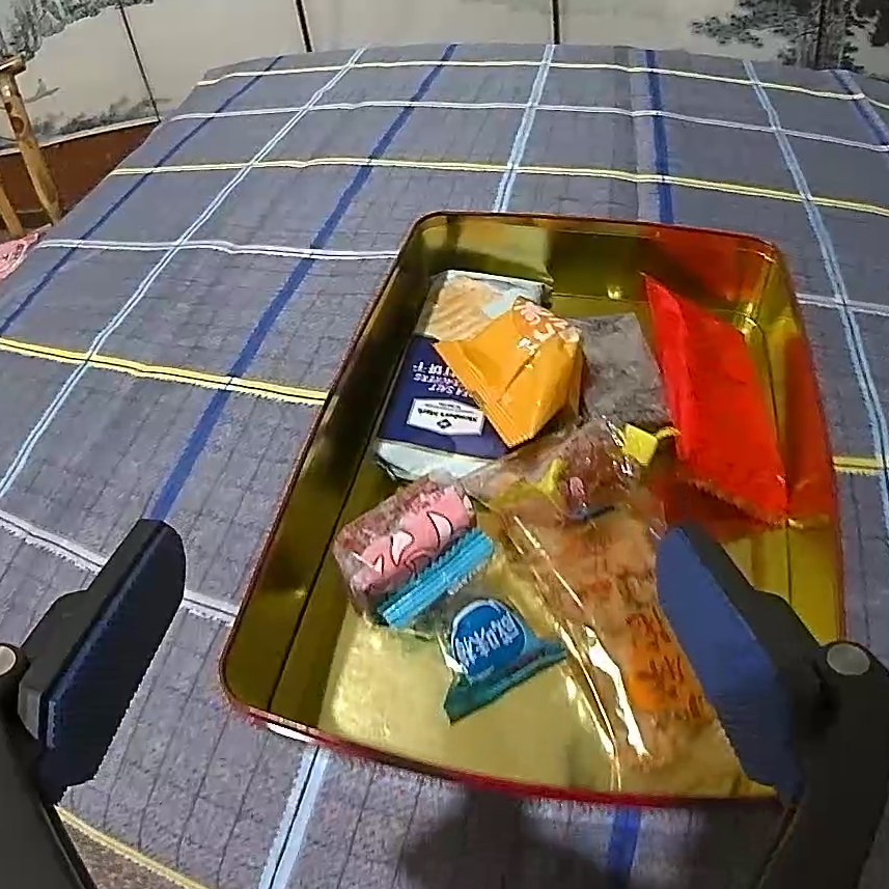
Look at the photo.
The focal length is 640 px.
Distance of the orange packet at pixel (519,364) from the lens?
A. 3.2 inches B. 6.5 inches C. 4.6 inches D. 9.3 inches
D.
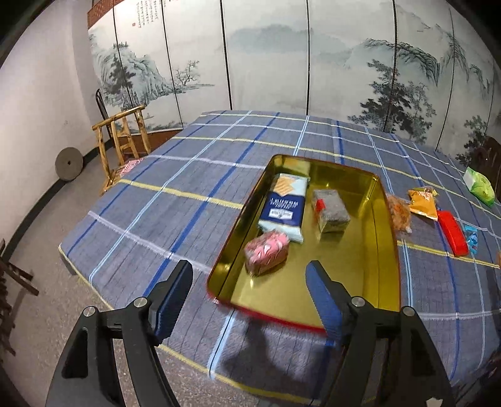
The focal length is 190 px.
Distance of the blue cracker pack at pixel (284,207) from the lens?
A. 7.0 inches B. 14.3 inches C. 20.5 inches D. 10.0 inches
D.
